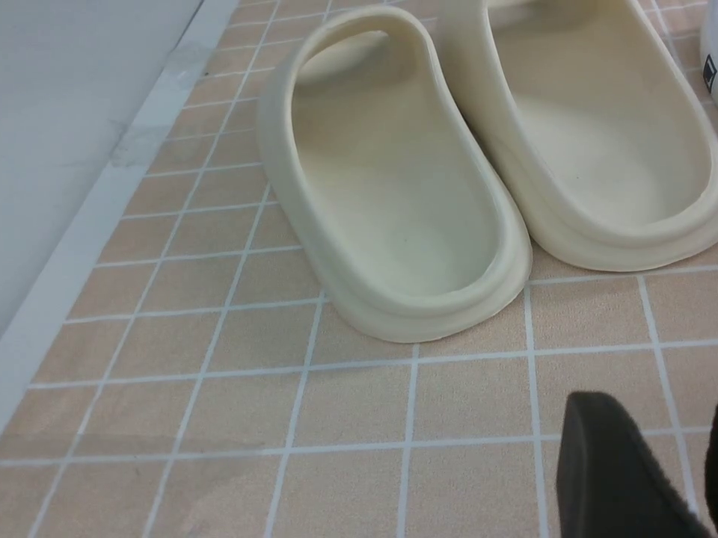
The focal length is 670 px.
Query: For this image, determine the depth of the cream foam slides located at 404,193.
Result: 375 millimeters
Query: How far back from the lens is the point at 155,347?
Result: 359 millimeters
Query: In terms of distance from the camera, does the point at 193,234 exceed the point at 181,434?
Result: Yes
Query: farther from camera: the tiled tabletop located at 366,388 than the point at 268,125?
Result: No
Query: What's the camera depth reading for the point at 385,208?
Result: 372 millimeters
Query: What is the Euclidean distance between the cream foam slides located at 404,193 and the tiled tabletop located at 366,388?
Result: 121 millimeters
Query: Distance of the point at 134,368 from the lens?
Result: 352 millimeters
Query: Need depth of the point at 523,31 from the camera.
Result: 422 millimeters
